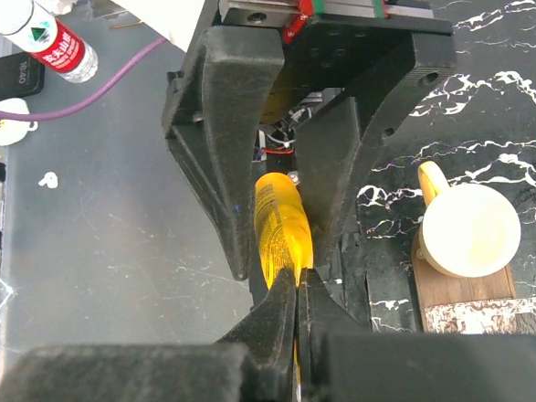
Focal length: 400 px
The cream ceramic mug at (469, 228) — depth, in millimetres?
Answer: 347 millimetres.
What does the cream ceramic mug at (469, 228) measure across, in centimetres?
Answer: 8.1 centimetres.
